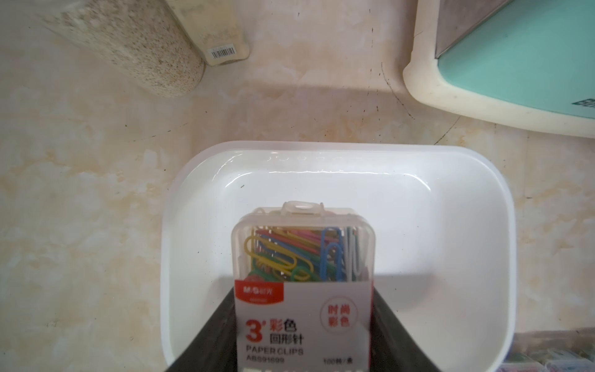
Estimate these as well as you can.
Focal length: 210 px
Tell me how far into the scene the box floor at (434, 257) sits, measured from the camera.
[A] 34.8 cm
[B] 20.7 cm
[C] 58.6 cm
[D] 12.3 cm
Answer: [B]
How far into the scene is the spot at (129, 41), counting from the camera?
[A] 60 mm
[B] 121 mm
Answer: [B]
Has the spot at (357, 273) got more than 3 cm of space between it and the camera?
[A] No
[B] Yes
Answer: [B]
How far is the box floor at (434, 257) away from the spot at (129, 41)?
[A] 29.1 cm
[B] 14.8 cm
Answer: [A]
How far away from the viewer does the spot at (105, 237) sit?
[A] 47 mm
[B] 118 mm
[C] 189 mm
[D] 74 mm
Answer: [C]
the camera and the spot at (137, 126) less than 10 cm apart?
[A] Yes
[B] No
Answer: [B]
